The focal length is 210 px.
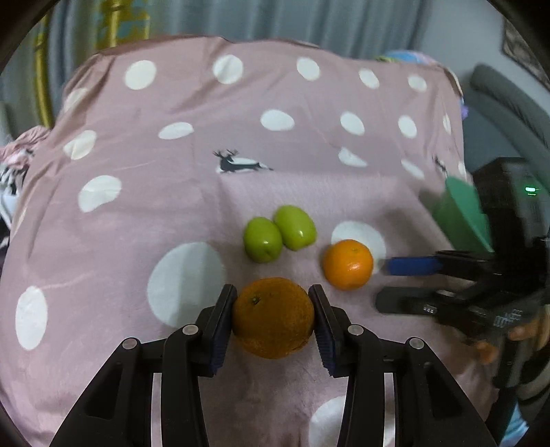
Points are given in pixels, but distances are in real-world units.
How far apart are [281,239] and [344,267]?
62mm

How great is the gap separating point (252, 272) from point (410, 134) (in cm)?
60.0

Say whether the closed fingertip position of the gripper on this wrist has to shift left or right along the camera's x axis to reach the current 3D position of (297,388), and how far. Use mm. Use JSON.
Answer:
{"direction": "right", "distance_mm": 18}

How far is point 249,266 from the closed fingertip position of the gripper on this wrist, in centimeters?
5.3

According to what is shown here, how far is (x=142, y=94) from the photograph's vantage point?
0.974ft

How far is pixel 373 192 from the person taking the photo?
0.889 ft

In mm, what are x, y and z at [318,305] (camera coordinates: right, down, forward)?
(22, 35, 98)

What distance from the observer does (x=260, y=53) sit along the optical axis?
0.349m

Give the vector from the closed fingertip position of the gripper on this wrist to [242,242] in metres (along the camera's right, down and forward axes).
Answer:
(-0.027, -0.028, 0.056)

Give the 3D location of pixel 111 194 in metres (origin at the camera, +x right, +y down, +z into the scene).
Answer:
(-0.206, -0.051, 0.208)

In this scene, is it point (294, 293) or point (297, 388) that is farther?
point (297, 388)

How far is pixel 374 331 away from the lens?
164mm

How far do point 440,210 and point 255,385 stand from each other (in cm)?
32.3

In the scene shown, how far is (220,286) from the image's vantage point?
14.2cm

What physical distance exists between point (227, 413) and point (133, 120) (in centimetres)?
47.1

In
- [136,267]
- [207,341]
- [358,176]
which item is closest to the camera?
[207,341]

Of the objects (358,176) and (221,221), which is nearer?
(221,221)

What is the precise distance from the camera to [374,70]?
44.1 cm

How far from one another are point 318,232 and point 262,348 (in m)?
0.164

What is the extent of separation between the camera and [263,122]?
0.384m

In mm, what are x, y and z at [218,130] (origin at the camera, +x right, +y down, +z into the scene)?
(-101, -192, 350)

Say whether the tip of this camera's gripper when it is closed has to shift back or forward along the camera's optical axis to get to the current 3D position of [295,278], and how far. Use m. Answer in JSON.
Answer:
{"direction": "forward", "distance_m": 0.061}

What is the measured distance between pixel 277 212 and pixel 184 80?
36.4 centimetres

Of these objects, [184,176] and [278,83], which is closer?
[184,176]

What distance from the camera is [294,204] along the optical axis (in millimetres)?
237

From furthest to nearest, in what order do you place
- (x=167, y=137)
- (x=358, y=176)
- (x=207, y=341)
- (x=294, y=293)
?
(x=167, y=137), (x=358, y=176), (x=294, y=293), (x=207, y=341)

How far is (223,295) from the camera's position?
0.329 feet
